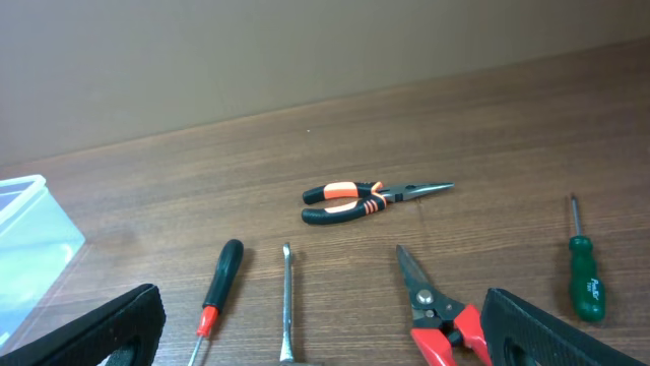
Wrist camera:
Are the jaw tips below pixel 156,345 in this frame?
No
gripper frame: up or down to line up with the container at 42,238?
Down
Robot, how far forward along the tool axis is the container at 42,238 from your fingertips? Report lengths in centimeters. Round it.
About 23 cm
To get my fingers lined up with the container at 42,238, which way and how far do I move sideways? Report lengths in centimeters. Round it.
31 cm left
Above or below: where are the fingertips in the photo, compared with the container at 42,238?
Below
